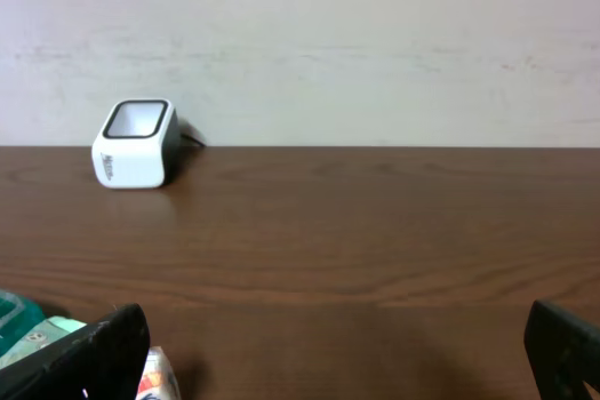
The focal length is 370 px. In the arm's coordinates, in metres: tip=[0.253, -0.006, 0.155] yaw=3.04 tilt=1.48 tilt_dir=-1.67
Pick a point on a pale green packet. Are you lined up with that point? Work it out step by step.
Pale green packet: pixel (56, 326)
Where the gripper would land if it went straight down: below the picture
Offset right in the picture ≈ -0.189 m
Offset up in the picture ≈ 0.110 m
Picture right, in the arm's axes = (cos(yaw), sin(yaw)) = (cos(3.04), sin(3.04)) = (-0.995, 0.101)
Picture up, in the arm's axes = (-sin(yaw), cos(yaw)) = (-0.101, -0.995)
Move = offset right · picture right + offset up · picture up = -0.189 · (-0.995, 0.101) + 0.110 · (-0.101, -0.995) = (0.177, -0.129) m
New position = tip + move = (0.253, -0.006) + (0.177, -0.129) = (0.430, -0.135) m
Length of the move = √(0.177² + (-0.129)²) = 0.219 m
Lined up (within 0.02 m)? 0.219 ≥ 0.02, so no
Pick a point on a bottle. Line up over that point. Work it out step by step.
Bottle: pixel (6, 314)
Where the gripper would land if it went straight down: below the picture
Offset right in the picture ≈ -0.240 m
Offset up in the picture ≈ 0.128 m
Picture right, in the arm's axes = (cos(yaw), sin(yaw)) = (cos(3.04), sin(3.04)) = (-0.995, 0.101)
Picture up, in the arm's axes = (-sin(yaw), cos(yaw)) = (-0.101, -0.995)
Move = offset right · picture right + offset up · picture up = -0.240 · (-0.995, 0.101) + 0.128 · (-0.101, -0.995) = (0.226, -0.152) m
New position = tip + move = (0.253, -0.006) + (0.226, -0.152) = (0.479, -0.158) m
Length of the move = √(0.226² + (-0.152)²) = 0.272 m
Lined up already (within 0.02 m)? 0.272 ≥ 0.02, so no
